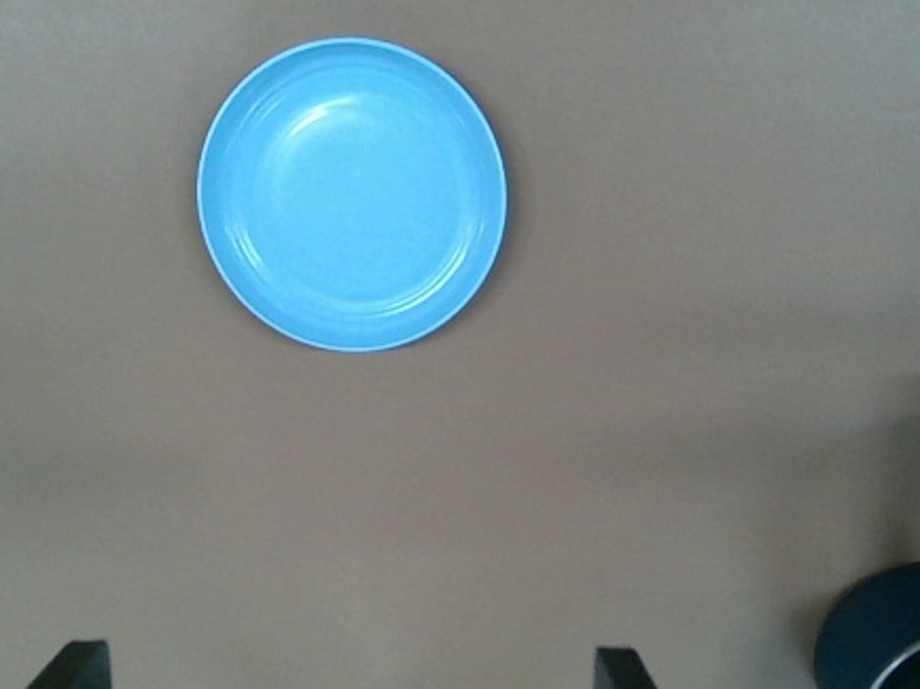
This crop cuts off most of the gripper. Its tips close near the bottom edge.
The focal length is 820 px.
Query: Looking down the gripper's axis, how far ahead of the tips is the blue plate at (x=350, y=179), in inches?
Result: around 15.5in
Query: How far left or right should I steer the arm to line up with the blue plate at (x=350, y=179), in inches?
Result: left: 1.1in
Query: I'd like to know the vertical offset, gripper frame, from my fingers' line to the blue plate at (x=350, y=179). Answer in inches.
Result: up: 5.5in
